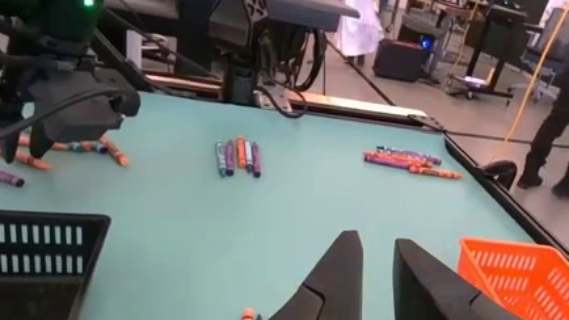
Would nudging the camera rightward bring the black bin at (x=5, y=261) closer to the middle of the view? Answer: no
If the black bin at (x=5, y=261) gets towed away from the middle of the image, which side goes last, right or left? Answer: right
